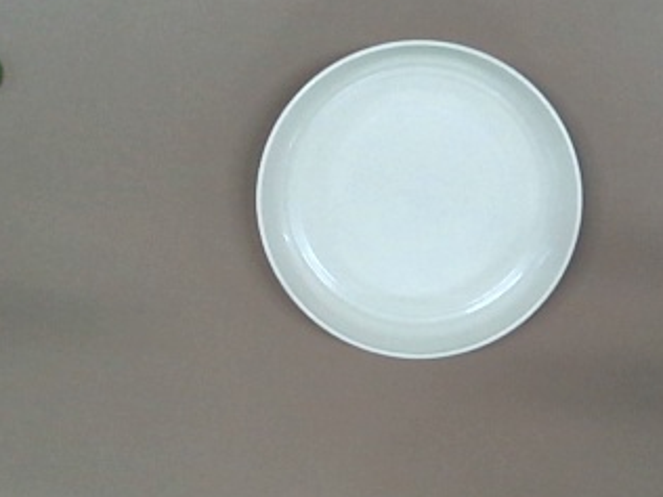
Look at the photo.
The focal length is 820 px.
| true width of the empty beige plate | 19.9 cm |
| the empty beige plate distance from viewpoint | 51.5 cm |
